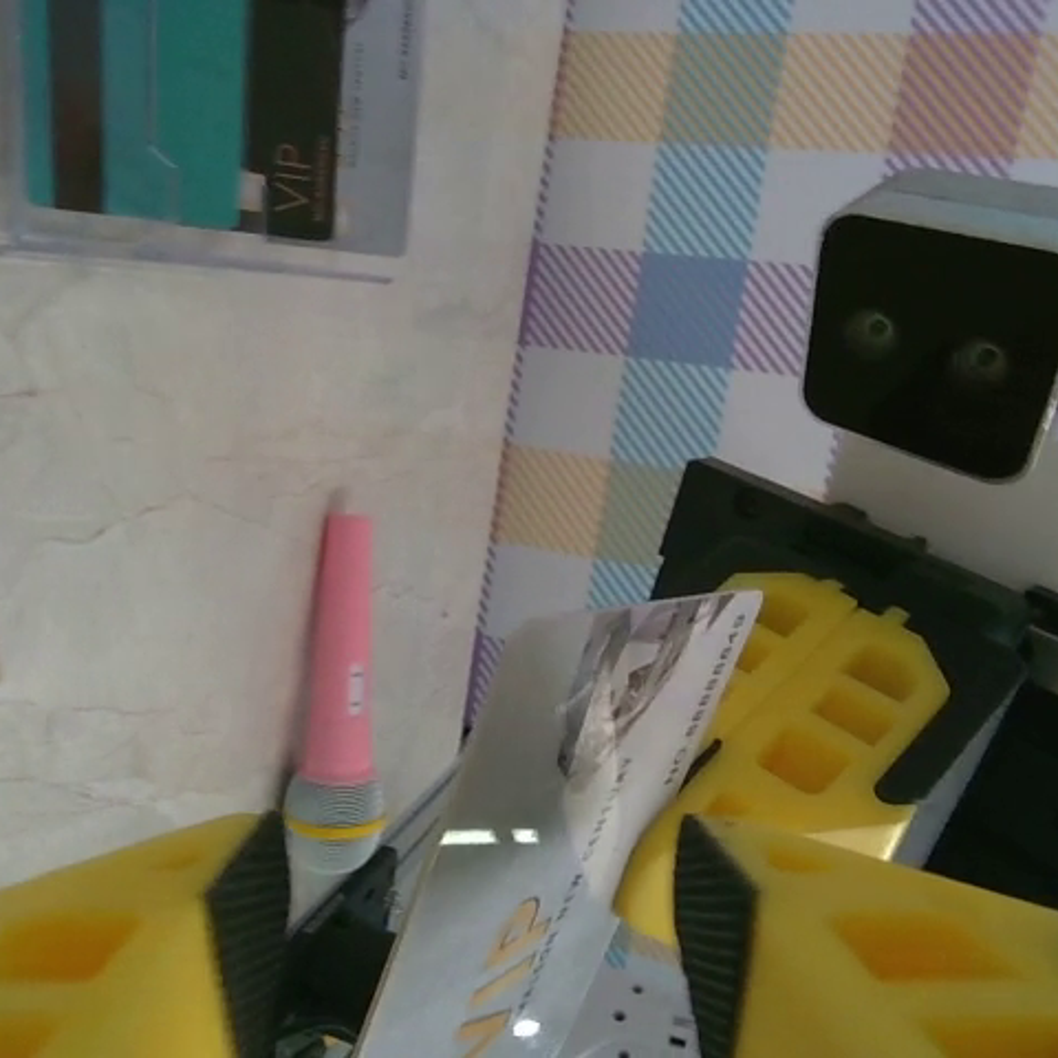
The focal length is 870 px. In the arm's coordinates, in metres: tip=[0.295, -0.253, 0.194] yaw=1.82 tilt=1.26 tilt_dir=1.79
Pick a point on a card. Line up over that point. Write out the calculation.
Card: at (587, 761)
Spot straight below the gripper: (481, 859)
Gap right in the image ≈ 0.010 m
Gap up in the image ≈ 0.008 m
Image right, in the arm's axes = (cos(yaw), sin(yaw)) = (cos(1.82), sin(1.82)) = (-0.247, 0.969)
Image up, in the arm's axes = (-sin(yaw), cos(yaw)) = (-0.969, -0.247)
Move = gap right × image right + gap up × image up = 0.010 × (-0.247, 0.969) + 0.008 × (-0.969, -0.247) = (-0.010, 0.008) m
Goal = tip + move = (0.295, -0.253) + (-0.010, 0.008) = (0.285, -0.245) m
Distance to move = √((-0.010)² + 0.008²) = 0.013 m
Lined up to begin with (within 0.02 m)? 0.013 < 0.02, so yes
